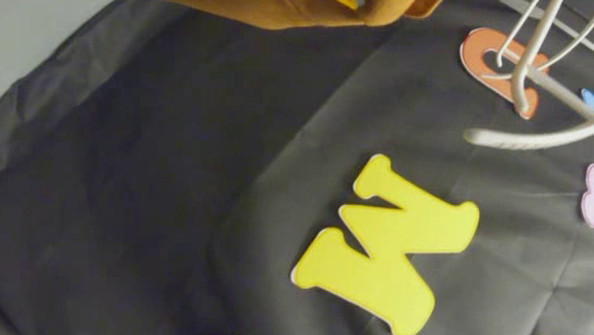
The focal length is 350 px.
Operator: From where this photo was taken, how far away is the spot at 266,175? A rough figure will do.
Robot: 0.72 metres
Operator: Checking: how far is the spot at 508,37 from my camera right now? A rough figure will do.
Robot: 0.77 metres
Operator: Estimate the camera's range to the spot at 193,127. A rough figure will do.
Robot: 0.78 metres
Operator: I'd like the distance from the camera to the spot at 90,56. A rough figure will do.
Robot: 0.86 metres
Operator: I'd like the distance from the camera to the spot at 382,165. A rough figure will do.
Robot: 0.70 metres
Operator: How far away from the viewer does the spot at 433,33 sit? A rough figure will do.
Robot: 0.81 metres
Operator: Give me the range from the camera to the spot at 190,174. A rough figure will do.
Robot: 0.74 metres
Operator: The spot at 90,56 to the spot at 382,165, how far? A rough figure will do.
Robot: 0.91 metres
